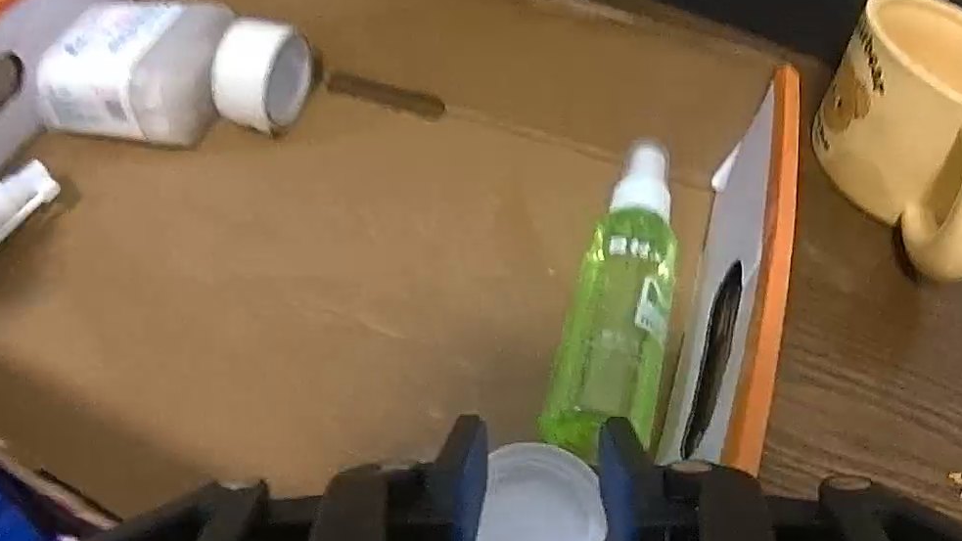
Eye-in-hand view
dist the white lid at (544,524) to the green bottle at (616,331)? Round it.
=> Around 6cm.
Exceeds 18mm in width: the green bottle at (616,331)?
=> Yes.
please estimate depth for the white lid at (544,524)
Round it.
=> Around 19cm.
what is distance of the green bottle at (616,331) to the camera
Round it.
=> Around 22cm.
